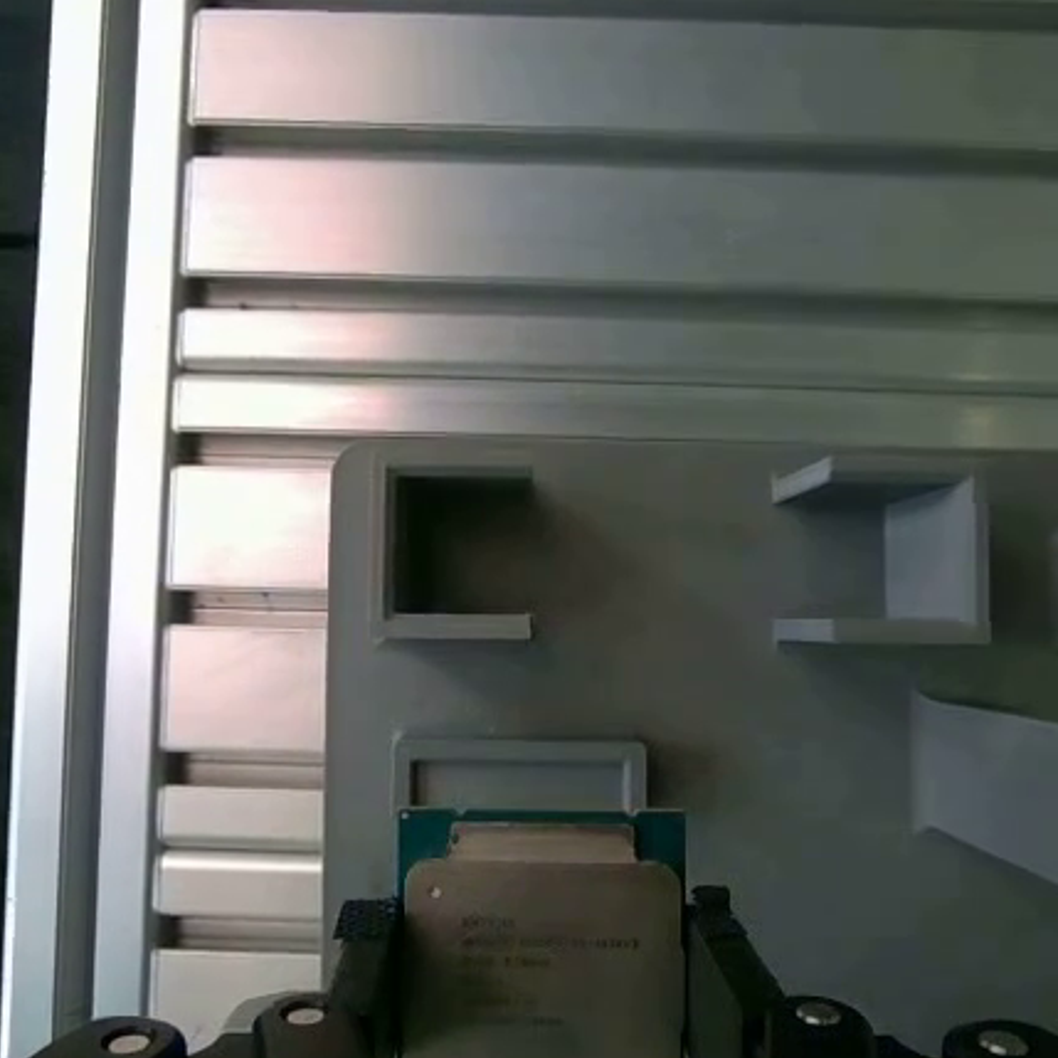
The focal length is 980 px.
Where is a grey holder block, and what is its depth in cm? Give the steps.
Pixel: (933, 593)
Opposite edges: (880, 457), (880, 644)
Apparent size = 644 - 457 = 187 px
True size ≈ 3.8 cm
Depth = focal length × true size / apparent size = 980 × 3.8 / 187 = 19.9 cm
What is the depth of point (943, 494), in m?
0.21
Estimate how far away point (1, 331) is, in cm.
111.8
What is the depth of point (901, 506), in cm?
22.8
